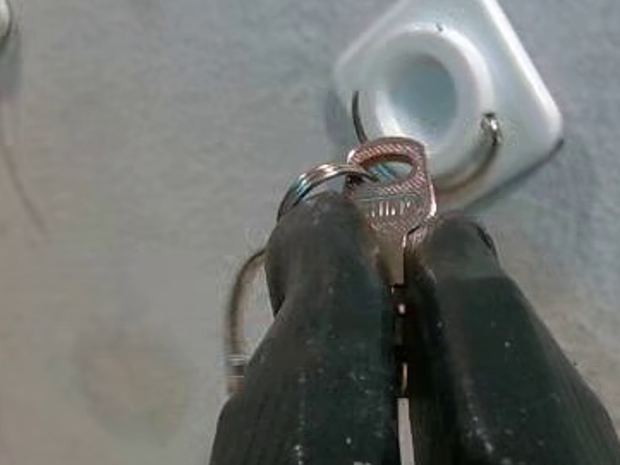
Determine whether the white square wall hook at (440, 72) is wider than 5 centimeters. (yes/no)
No.

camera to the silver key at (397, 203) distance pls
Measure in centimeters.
About 12.3 centimeters.

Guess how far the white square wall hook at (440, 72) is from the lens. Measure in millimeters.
About 141 millimeters.

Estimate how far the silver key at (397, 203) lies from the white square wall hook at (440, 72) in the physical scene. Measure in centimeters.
About 3.4 centimeters.

